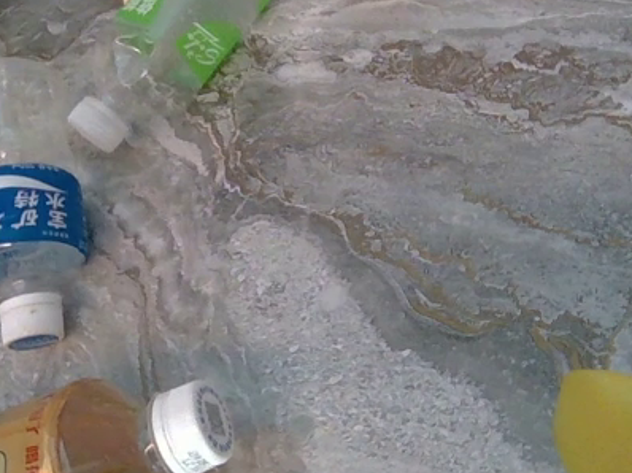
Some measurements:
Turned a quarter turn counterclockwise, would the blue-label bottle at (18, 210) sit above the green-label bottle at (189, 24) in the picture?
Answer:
no
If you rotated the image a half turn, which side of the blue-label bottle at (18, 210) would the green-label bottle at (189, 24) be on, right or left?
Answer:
left
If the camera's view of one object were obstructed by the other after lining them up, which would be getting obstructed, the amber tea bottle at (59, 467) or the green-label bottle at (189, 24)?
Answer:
the green-label bottle
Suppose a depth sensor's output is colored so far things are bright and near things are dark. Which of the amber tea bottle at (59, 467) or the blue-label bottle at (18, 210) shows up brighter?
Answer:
the blue-label bottle
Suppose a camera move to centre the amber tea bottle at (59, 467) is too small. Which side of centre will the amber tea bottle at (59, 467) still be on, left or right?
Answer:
left
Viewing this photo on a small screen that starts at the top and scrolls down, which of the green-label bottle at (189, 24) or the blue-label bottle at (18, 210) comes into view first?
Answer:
the green-label bottle
